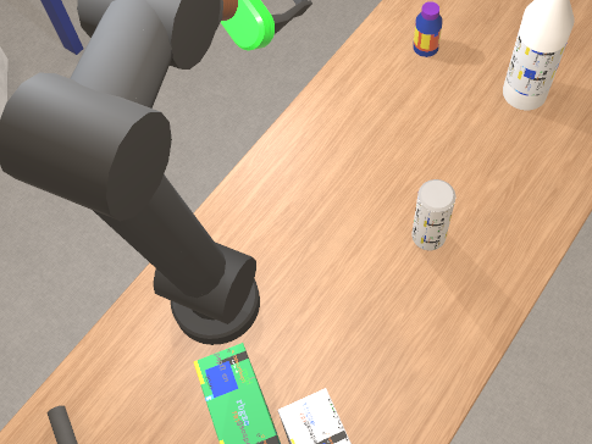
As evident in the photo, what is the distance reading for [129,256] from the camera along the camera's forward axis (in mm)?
2135

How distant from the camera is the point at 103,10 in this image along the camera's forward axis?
2.474ft

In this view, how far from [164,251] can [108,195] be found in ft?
0.73

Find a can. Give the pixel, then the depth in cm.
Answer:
[432,214], 106.8 cm

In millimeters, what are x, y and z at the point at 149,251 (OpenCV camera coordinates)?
(-156, 32, 829)

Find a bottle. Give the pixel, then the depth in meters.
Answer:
(427, 31), 1.291 meters

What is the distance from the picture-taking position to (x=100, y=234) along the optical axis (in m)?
2.17

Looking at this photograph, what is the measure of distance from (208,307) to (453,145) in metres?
0.51

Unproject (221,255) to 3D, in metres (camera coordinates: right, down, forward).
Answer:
(-0.096, 0.043, 1.003)

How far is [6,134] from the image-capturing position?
63.2 centimetres

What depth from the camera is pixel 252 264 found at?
1.06 metres

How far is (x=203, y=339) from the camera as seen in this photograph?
1110mm

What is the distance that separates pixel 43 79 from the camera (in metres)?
0.65

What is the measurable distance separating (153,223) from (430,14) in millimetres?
712

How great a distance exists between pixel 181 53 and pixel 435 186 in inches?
17.85

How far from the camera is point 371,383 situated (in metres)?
1.09
